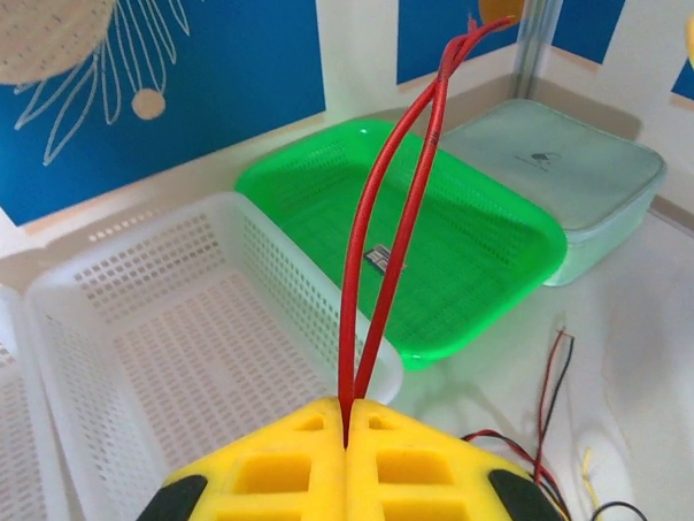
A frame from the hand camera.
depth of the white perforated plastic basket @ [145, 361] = 52 cm
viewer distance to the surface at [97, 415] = 41 cm
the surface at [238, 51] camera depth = 53 cm
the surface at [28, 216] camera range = 51 cm
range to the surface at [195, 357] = 52 cm
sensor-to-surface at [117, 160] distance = 53 cm
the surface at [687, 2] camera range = 58 cm
